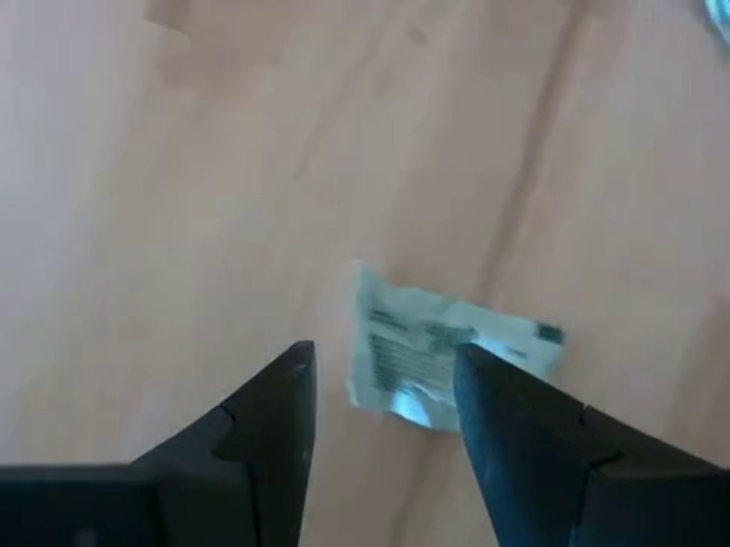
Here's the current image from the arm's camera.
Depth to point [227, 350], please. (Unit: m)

Close to 0.131 m.

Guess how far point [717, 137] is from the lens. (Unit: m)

The depth is 0.141 m.

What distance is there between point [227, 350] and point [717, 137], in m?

It comes to 0.147 m.

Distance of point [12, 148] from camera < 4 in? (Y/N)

N

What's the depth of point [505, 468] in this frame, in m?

Roughly 0.081 m.

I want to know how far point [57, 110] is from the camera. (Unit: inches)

5.4 in.

